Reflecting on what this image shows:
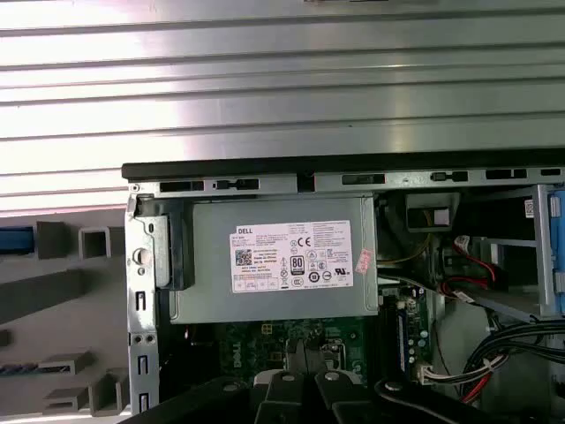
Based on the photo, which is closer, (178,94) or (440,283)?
(440,283)

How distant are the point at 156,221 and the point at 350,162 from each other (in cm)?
12.2

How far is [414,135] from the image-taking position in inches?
15.23

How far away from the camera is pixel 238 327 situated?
0.358 meters

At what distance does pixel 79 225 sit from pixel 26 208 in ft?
0.214

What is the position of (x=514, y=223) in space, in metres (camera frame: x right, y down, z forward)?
(0.169, 0.005, 0.252)

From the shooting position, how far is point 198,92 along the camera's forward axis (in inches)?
15.12

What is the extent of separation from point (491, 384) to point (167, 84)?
485mm

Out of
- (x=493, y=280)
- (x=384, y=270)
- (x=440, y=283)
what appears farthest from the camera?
(x=384, y=270)

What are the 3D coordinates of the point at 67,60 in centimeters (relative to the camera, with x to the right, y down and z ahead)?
(-23.8, -17.2, 38.2)

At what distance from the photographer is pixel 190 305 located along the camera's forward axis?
0.220 m

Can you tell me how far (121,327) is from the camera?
1.211 ft

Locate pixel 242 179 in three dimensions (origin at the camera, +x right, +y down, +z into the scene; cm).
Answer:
(-2.5, -2.2, 21.3)

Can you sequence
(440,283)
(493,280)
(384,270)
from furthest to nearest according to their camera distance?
(384,270) > (440,283) > (493,280)

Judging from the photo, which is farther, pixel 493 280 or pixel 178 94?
pixel 178 94

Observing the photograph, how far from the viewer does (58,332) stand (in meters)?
0.367

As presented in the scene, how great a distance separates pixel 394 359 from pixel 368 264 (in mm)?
181

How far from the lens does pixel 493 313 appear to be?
32.7 centimetres

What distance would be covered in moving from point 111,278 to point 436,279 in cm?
34.5

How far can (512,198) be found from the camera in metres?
0.253

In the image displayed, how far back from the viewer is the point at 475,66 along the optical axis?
1.279ft

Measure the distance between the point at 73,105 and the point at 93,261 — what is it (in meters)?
0.172

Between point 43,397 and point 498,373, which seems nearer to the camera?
point 43,397
